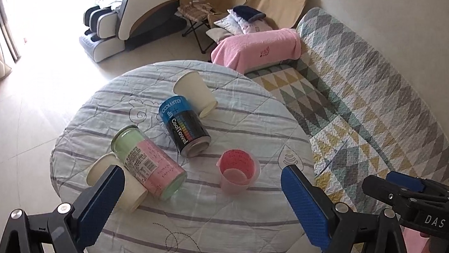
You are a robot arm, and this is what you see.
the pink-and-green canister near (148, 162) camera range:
295 mm
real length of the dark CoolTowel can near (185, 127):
123 mm
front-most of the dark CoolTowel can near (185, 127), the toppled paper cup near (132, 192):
the toppled paper cup
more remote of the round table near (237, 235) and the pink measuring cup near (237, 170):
the pink measuring cup
